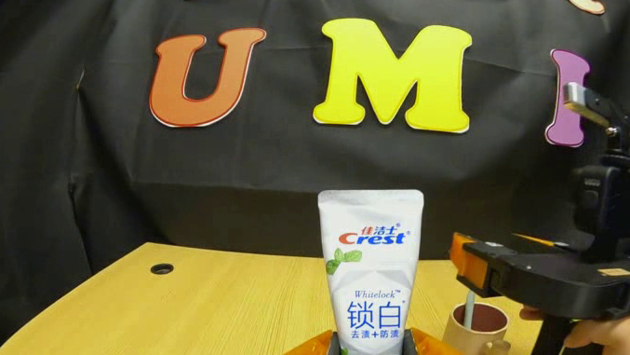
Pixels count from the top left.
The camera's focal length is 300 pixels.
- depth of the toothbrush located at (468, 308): 256 mm.
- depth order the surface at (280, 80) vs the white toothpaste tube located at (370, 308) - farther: The surface at (280, 80).
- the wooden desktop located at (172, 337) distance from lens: 328 mm.
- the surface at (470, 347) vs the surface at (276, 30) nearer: The surface at (470, 347).
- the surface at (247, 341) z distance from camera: 341 mm.
